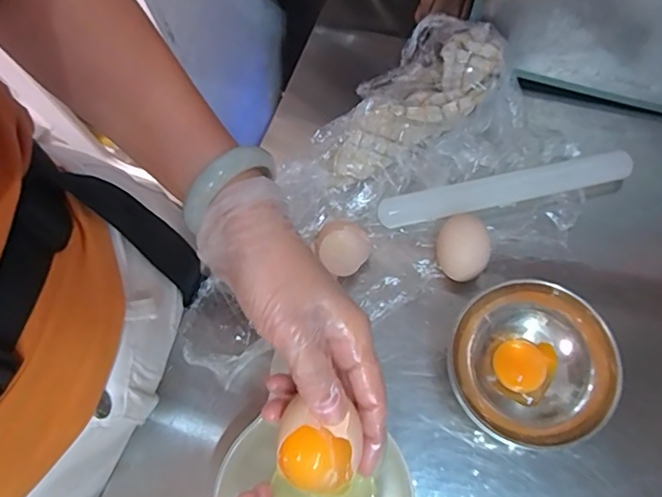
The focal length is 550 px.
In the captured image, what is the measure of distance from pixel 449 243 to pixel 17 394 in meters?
0.307

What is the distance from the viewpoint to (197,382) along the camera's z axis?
46.4 centimetres

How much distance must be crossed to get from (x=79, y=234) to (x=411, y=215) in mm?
261

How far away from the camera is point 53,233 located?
1.039 feet

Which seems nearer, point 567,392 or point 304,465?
point 304,465

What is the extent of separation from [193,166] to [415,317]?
0.775ft

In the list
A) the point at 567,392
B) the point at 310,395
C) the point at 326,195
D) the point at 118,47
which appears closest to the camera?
the point at 310,395

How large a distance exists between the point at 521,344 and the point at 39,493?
334mm

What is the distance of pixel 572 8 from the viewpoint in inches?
16.76

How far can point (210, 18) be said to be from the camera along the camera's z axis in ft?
1.974

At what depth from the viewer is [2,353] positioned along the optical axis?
10.91 inches

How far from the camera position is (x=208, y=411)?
0.464 m

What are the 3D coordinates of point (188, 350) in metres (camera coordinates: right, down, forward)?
(-0.112, 0.080, 0.443)

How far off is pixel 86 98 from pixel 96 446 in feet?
0.708

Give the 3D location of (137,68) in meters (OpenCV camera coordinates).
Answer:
(-0.105, -0.098, 0.302)

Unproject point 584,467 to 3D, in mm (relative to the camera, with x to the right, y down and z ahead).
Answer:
(191, 164, 413)

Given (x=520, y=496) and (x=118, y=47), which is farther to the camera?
(x=520, y=496)

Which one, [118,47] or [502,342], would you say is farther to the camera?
[502,342]

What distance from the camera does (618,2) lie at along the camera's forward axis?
40.8 centimetres

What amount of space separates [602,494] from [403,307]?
0.659 feet

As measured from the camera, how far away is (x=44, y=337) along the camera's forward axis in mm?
298

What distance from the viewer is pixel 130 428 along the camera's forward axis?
38.5 centimetres

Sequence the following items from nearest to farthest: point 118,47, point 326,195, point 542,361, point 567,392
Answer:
point 118,47 < point 567,392 < point 542,361 < point 326,195
